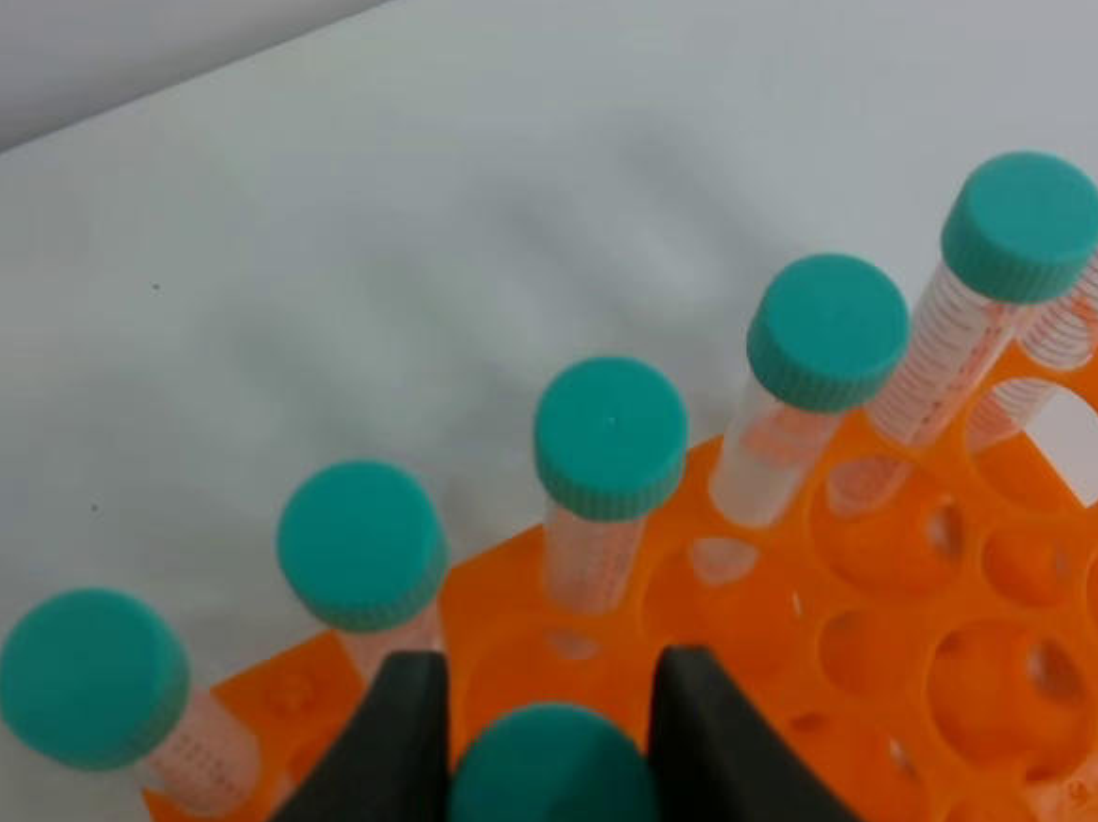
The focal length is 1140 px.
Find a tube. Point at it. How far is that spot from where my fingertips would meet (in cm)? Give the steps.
Where the fingertips would meet: at (553, 733), depth ≈ 12.4 cm
Tube: at (552, 809), depth ≈ 10.4 cm
Forward = object depth - fingertip depth = 10.4 - 12.4 = -2.0 cm
Right of the fingertips ≈ -0.1 cm
Down from the fingertips ≈ 0.2 cm
Total distance = √(forward² + right² + down²) = √((-2.0)² + (-0.1)² + 0.2²) = 2.0 cm
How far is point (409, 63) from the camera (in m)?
0.355
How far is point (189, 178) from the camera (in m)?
0.330
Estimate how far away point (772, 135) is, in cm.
34.6
